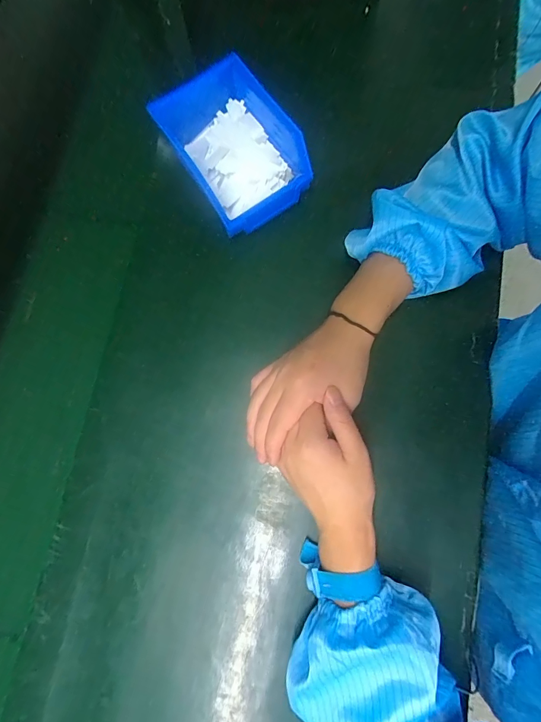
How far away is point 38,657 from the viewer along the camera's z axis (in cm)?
33.7

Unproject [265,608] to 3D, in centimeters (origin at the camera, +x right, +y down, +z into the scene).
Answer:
(-0.5, 22.3, 33.4)

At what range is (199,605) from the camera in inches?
13.28

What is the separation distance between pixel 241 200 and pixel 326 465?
0.923ft

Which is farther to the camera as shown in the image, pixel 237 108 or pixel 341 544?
pixel 237 108

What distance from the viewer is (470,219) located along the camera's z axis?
0.323 m

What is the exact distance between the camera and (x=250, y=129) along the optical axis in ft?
1.297

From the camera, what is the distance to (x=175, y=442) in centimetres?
36.7

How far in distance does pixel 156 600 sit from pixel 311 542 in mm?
151

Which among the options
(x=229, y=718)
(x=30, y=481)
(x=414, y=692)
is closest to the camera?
(x=414, y=692)

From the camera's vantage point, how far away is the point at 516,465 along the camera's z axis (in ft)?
1.013

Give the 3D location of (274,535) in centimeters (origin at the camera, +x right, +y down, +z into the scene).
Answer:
(0.4, 16.3, 34.6)

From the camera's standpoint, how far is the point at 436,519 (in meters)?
0.341

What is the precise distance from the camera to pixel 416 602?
0.292 m

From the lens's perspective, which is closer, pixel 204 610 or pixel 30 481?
pixel 204 610

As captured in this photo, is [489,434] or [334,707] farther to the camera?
[489,434]

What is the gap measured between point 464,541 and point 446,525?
0.019 m

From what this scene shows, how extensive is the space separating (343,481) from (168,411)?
0.602 feet

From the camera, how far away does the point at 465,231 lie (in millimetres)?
323

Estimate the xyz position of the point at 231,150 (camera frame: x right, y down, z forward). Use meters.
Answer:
(-0.042, -0.223, 0.395)

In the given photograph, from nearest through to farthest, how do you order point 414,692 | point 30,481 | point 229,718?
point 414,692
point 229,718
point 30,481

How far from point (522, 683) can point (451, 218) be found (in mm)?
350

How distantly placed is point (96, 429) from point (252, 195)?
0.290 metres
